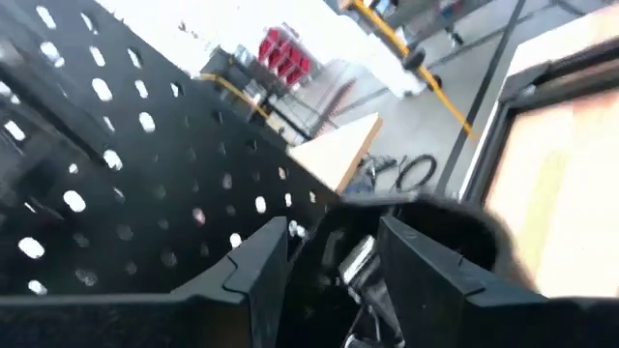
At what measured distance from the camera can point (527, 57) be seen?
517 millimetres

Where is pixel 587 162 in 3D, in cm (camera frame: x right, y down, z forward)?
(29.2, -1.5, 32.8)

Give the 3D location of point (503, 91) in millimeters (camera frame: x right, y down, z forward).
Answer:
(291, -130, 472)

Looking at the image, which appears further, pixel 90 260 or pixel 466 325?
pixel 90 260

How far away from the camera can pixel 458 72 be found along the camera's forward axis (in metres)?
2.434

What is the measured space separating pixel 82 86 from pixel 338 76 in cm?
456.0

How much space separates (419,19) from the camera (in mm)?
2299

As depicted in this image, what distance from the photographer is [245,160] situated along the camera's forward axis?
18.8cm

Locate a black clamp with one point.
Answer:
(353, 266)

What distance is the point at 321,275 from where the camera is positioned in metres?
0.183

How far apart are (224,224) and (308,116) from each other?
3701 mm

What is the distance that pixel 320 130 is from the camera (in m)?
3.709

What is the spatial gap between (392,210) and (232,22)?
4.039 m

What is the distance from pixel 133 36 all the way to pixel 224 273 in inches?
6.31

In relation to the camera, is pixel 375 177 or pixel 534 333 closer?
pixel 534 333

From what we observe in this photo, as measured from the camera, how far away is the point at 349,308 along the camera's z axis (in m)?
0.184

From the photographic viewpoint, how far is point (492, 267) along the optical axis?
0.324ft
